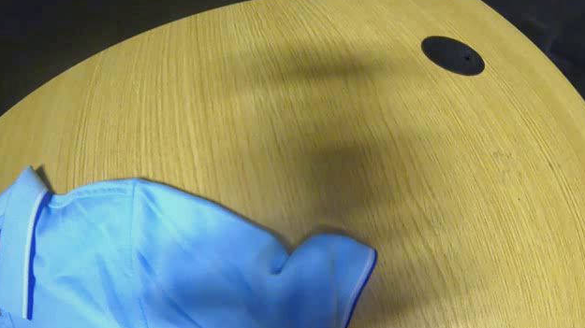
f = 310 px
Where along the depth axis is point (x=345, y=117), counting from the camera in centimetres? Answer: ~17.9 centimeters
Measured from the camera, is point (x=82, y=235) farther than the sleeve at (x=327, y=273)? Answer: yes
How far into the scene is point (x=318, y=194), counting from the camera in centimetres? Answer: ~15.7 centimeters
